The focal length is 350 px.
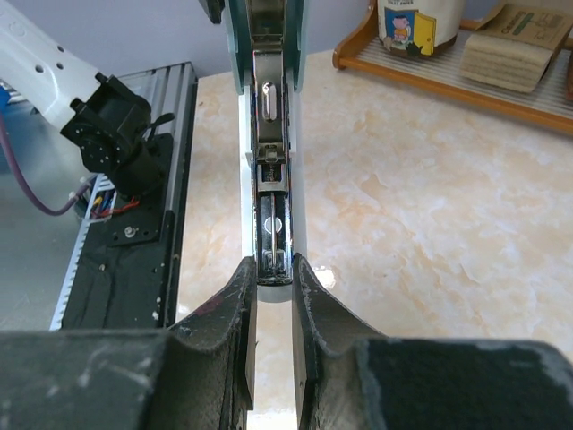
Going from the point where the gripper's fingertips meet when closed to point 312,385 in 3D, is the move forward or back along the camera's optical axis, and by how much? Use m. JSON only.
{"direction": "back", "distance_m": 0.092}

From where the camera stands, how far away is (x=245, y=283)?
0.11 metres

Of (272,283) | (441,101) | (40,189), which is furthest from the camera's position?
(40,189)

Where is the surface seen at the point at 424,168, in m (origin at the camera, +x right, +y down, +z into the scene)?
(0.172, -0.061, 0.435)

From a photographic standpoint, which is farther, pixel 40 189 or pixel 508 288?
pixel 40 189

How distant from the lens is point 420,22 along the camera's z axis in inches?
19.46

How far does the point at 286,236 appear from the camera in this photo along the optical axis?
146 millimetres

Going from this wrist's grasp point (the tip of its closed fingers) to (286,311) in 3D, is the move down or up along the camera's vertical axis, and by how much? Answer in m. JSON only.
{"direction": "down", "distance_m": 0.076}

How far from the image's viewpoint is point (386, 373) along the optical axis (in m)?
0.03

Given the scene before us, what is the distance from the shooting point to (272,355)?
0.34 metres

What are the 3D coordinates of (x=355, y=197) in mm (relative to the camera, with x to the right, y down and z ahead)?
(85, -25, 428)

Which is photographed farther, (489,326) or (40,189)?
(40,189)

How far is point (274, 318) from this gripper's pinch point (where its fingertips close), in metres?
0.23

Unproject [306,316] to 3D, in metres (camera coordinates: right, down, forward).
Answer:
(0.005, 0.024, 0.086)

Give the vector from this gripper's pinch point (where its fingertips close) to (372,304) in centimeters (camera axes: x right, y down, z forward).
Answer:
(9.0, 6.6, 20.1)

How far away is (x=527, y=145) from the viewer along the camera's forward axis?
0.43 meters

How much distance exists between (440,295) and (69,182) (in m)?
0.54

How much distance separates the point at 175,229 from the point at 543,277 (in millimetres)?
412

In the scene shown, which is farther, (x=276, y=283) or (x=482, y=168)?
(x=482, y=168)

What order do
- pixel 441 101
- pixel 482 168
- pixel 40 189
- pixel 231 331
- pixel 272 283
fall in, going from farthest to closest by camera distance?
pixel 40 189 → pixel 441 101 → pixel 482 168 → pixel 272 283 → pixel 231 331

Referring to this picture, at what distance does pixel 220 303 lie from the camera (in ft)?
0.31

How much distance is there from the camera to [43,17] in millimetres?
586

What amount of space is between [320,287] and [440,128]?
17.09 inches

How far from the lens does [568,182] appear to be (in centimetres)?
39.0

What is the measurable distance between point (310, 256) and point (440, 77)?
33.9cm

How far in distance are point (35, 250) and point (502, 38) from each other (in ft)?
2.20

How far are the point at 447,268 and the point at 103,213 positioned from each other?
17.09 inches
